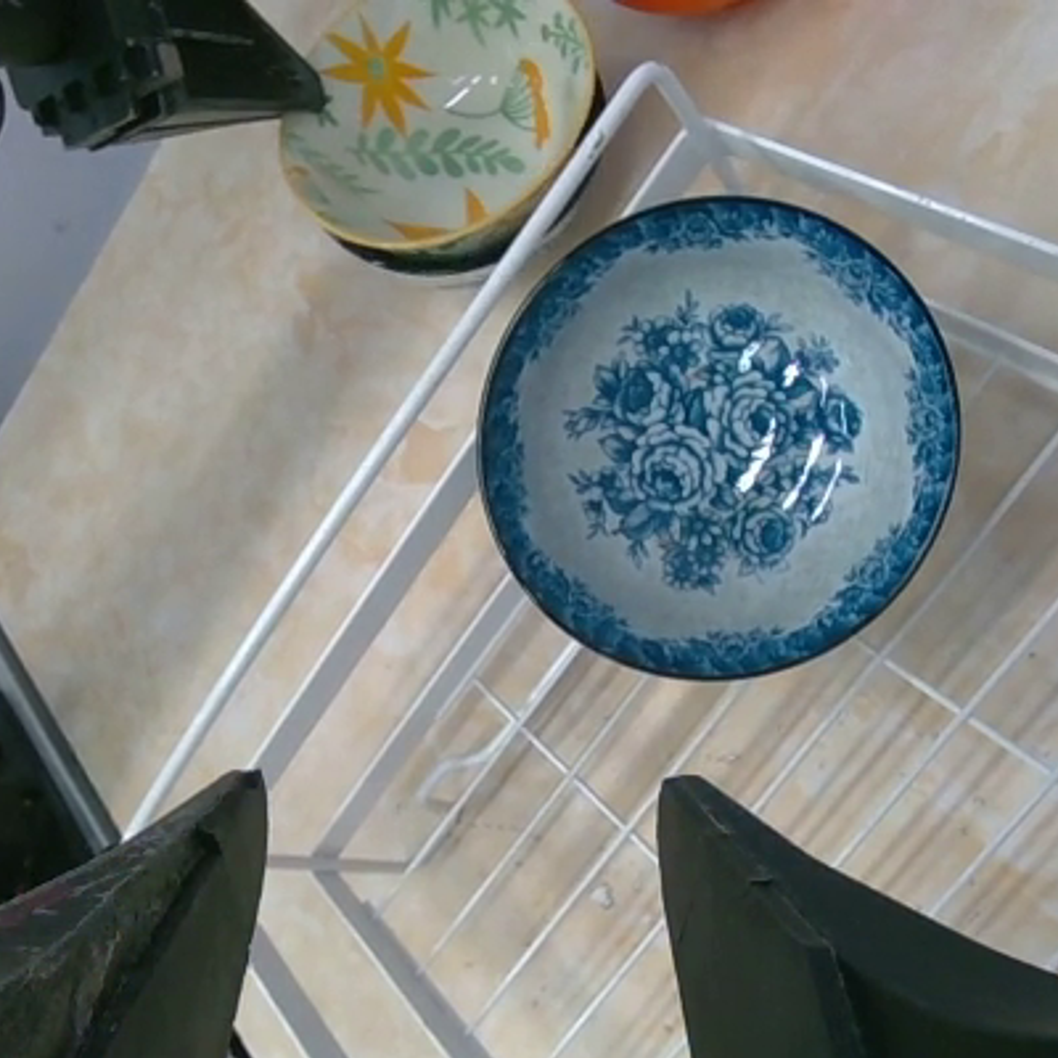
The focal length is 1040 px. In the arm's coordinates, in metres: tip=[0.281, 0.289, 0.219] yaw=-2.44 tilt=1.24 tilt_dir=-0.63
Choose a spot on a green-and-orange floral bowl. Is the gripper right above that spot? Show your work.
Green-and-orange floral bowl: at (450, 120)
Where the gripper would land: (847, 874)
Offset right in the picture ≈ -0.115 m
Offset up in the picture ≈ 0.298 m
Picture right, in the arm's axes = (cos(yaw), sin(yaw)) = (cos(-2.44), sin(-2.44)) = (-0.764, -0.645)
Picture up, in the arm's axes = (-sin(yaw), cos(yaw)) = (0.645, -0.764)
Move = offset right * picture right + offset up * picture up = -0.115 * (-0.764, -0.645) + 0.298 * (0.645, -0.764) = (0.280, -0.153) m
Goal = tip + move = (0.281, 0.289) + (0.280, -0.153) = (0.561, 0.136) m
Length of the move = sqrt(0.280^2 + (-0.153)^2) = 0.319 m
Lined up (within 0.02 m)? 0.319 >= 0.02, so no
